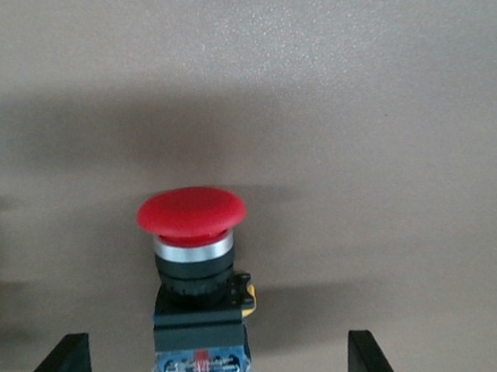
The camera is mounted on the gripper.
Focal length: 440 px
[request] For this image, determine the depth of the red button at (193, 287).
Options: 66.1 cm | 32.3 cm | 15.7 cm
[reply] 15.7 cm
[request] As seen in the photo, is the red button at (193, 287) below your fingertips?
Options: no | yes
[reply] no
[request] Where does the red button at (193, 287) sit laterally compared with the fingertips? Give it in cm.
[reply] 0.9 cm to the left
